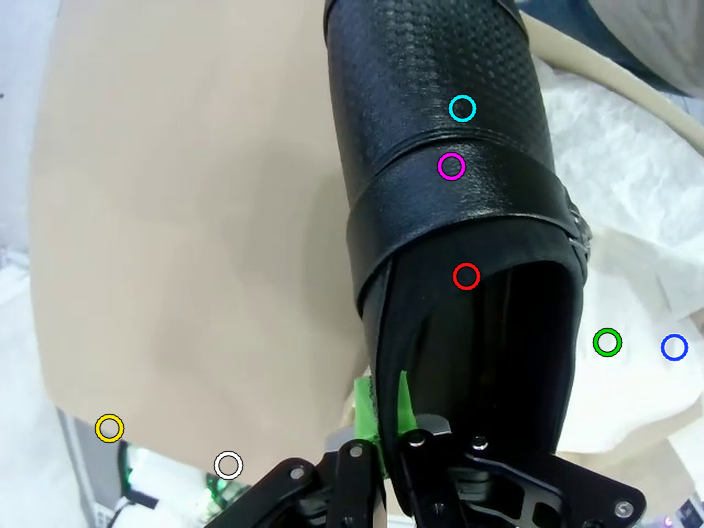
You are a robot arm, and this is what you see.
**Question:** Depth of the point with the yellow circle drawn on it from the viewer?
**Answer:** The camera is 477 millimeters from the point with the yellow circle drawn on it.

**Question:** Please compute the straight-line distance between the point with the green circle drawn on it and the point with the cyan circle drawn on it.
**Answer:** ~259 millimeters

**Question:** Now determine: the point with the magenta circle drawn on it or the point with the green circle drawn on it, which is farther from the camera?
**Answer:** The point with the green circle drawn on it is the farther one.

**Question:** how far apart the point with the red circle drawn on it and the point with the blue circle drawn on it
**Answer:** Just about 330 millimeters.

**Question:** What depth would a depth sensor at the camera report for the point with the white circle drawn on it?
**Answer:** I'd estimate 482 millimeters.

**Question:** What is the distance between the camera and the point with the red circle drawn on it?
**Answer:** It's 87 millimeters away.

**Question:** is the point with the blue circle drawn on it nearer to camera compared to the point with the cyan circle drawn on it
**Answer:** No

